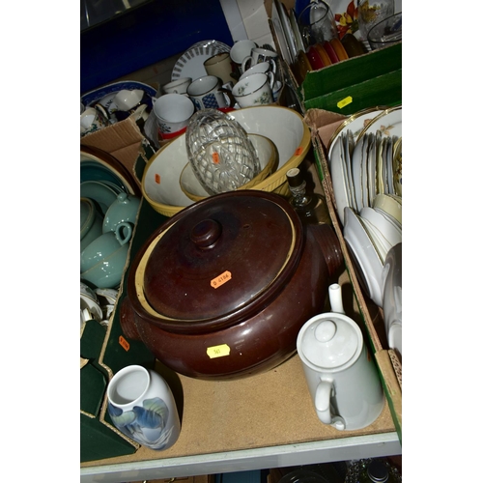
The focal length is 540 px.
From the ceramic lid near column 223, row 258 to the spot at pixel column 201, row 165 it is 40.9 cm.
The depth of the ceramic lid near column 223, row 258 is 74.3 cm.
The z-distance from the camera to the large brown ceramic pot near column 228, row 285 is 72.1 cm.
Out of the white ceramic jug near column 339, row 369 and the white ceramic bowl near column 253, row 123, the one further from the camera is the white ceramic bowl.
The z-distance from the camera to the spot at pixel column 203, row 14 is 157.3 cm.
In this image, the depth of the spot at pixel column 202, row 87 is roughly 138.4 cm.
